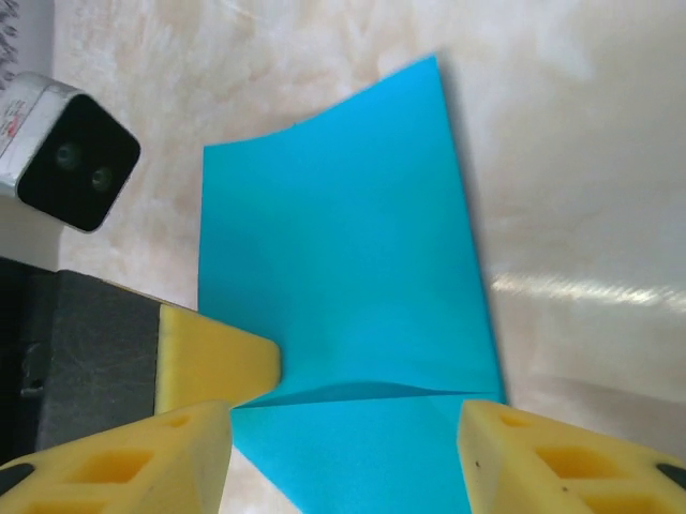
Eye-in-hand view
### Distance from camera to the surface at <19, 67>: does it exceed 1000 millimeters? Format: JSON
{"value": false}

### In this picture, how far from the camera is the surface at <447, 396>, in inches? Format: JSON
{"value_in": 4.8}

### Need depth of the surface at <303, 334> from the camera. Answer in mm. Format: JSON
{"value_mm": 143}

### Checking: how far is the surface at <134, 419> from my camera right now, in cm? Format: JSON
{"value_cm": 9.9}

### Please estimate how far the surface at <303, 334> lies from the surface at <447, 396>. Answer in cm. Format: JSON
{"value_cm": 5.0}

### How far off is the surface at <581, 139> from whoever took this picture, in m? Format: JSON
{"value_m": 0.101}

